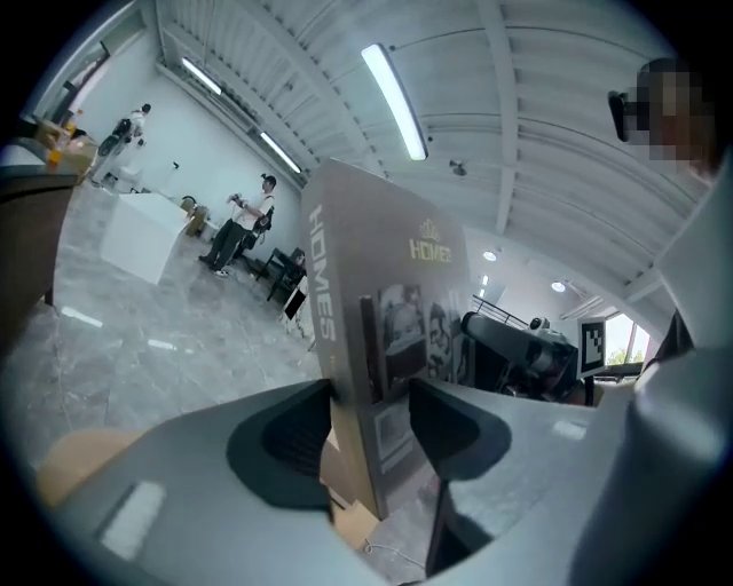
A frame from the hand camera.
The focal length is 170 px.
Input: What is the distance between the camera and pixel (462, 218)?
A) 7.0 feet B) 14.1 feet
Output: A
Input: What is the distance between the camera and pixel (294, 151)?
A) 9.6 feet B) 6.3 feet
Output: A
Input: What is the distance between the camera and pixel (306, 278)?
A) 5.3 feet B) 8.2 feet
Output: B
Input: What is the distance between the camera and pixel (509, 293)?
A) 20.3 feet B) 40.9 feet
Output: A
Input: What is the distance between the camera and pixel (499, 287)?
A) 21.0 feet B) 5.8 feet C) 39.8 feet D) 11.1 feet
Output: A
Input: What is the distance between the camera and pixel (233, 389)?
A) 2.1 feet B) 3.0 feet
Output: B
